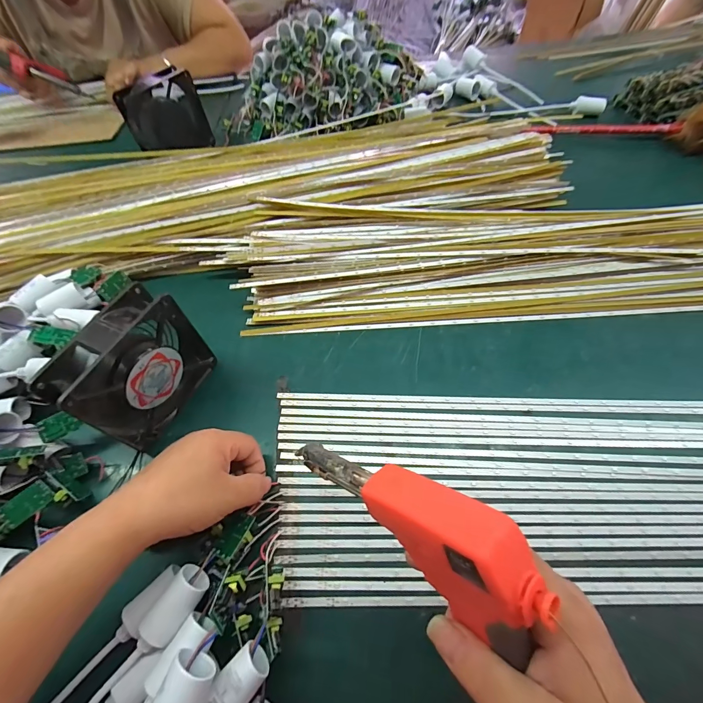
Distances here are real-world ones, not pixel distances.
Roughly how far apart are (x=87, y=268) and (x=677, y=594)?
677mm

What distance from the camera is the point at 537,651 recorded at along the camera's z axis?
0.568ft

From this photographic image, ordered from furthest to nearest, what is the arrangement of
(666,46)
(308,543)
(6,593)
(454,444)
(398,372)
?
1. (666,46)
2. (398,372)
3. (454,444)
4. (308,543)
5. (6,593)

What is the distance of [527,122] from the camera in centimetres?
55.4

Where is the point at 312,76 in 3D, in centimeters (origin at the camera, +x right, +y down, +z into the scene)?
(-6.6, -46.1, 60.2)

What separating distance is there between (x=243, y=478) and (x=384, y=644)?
6.61 inches

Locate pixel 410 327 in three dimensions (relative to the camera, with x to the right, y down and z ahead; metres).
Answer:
(0.069, -0.028, 0.419)

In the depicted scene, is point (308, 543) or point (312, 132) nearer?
point (308, 543)

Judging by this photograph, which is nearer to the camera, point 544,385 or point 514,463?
point 514,463

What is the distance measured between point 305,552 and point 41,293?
411mm

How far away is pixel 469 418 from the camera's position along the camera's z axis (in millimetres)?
355

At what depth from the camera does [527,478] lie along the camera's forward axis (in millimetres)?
324

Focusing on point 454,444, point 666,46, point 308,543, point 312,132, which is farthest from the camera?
point 666,46

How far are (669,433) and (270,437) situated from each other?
14.81 inches

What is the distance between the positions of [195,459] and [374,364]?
0.668 feet

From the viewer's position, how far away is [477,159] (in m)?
0.51

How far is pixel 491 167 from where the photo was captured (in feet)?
1.64

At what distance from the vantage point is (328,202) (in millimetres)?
488

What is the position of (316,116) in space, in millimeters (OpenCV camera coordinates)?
(-62, -418, 637)

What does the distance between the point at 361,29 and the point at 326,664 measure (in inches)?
34.70

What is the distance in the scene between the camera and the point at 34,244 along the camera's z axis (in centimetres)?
47.6

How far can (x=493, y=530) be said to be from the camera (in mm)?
149

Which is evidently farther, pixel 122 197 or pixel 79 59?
pixel 79 59
